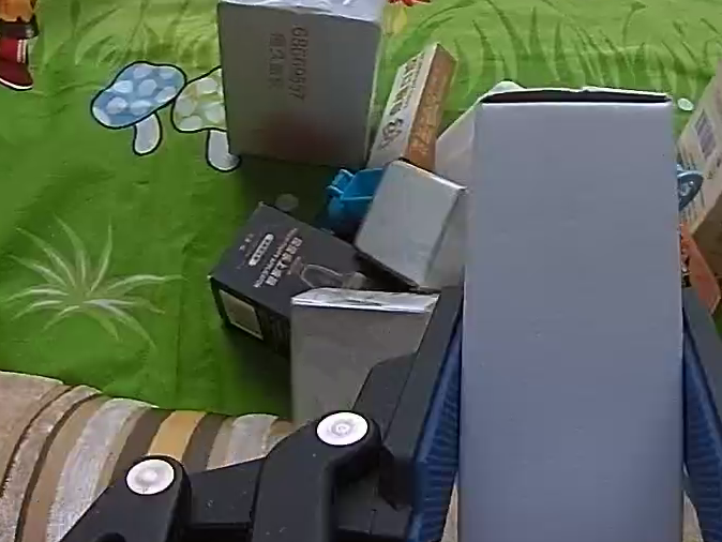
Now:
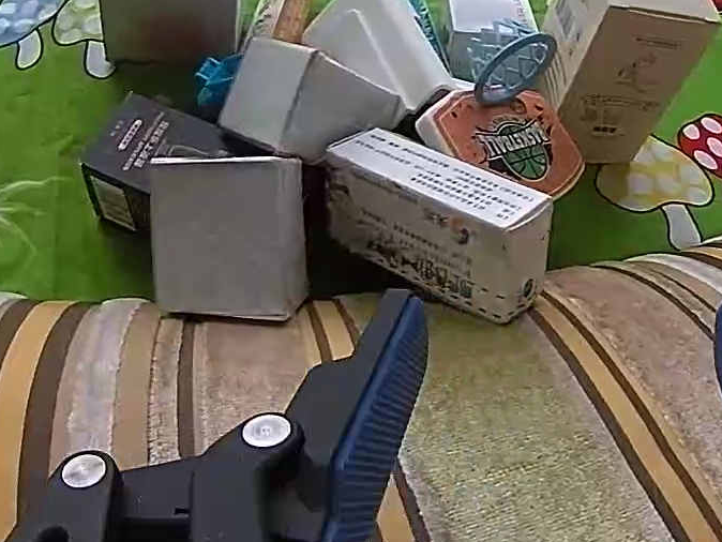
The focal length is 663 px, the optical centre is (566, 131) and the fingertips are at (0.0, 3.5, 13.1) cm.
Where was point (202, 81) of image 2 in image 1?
[335, 194]
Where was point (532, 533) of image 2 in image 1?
out of view
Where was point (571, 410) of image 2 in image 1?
out of view
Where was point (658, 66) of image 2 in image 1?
out of view
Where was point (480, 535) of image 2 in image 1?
out of view
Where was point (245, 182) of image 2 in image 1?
[394, 333]
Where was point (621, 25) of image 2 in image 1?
out of view
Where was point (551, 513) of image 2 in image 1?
out of view
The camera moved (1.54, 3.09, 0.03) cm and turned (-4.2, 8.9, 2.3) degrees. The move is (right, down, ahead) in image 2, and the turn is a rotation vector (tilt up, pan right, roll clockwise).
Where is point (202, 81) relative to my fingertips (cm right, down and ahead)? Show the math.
Match in image 1: (335, 194)
Lens distortion: too large to triangulate
Estimated depth ≈ 22.6 cm
Right of the camera ≈ -13.9 cm
Down from the camera ≈ -1.9 cm
From the fingertips = (right, down, depth) - fingertips = (-13.9, -1.9, 22.6) - (0.0, 3.5, 13.1) = (-13.9, -5.4, 9.5) cm
Is that point where the fingertips would close? no
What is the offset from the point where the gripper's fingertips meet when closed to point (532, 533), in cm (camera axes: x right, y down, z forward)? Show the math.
Match in image 1: out of view, so can't triangulate
Estimated depth ≈ 12.3 cm
Right of the camera ≈ -0.7 cm
Down from the camera ≈ 8.6 cm
From the fingertips = (right, down, depth) - fingertips = (-0.7, 8.6, 12.3) - (0.0, 3.5, 13.1) = (-0.7, 5.1, -0.8) cm
Is that point where the fingertips would close? no
